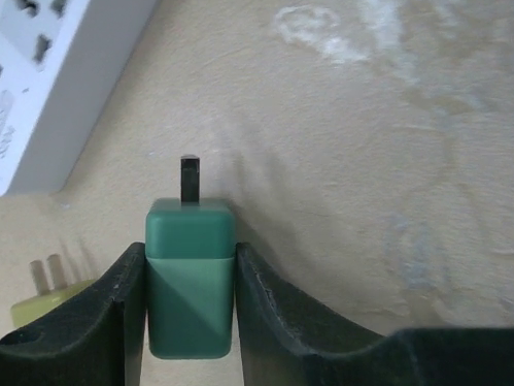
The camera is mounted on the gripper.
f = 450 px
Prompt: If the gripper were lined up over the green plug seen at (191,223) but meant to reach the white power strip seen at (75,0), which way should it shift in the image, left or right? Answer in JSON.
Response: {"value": "left"}

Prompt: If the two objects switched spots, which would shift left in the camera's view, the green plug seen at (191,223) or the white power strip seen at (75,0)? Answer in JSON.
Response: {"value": "the green plug"}

